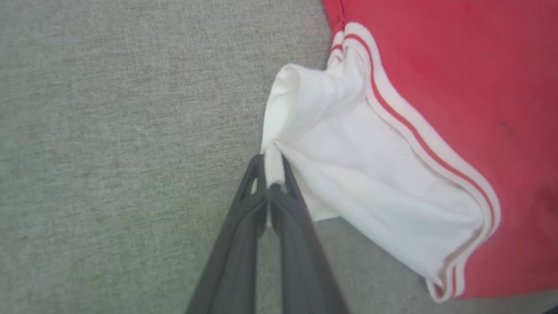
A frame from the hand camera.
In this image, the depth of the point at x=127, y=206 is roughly 11.0 cm.
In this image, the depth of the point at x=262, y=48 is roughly 13.3 cm.
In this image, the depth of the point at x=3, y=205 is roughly 10.2 cm.
